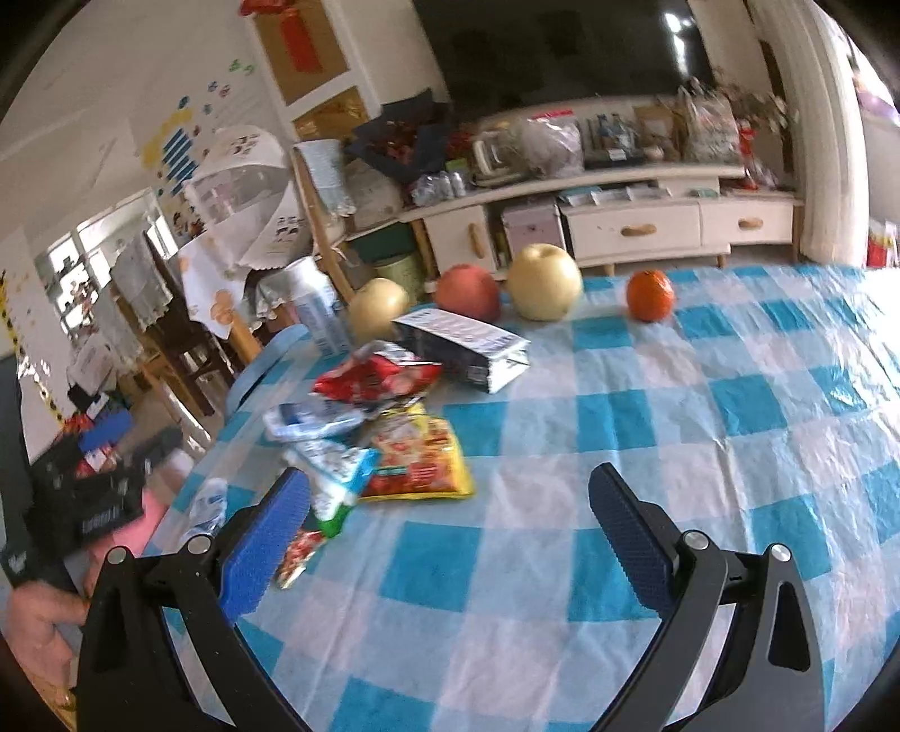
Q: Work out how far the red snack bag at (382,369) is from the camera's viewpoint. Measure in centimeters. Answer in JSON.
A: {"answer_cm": 26.3}
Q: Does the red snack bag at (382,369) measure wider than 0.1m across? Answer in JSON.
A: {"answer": false}
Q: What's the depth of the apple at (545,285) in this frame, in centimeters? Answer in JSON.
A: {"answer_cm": 32.1}
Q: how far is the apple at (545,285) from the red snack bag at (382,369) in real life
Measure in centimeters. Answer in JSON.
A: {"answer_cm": 17.5}
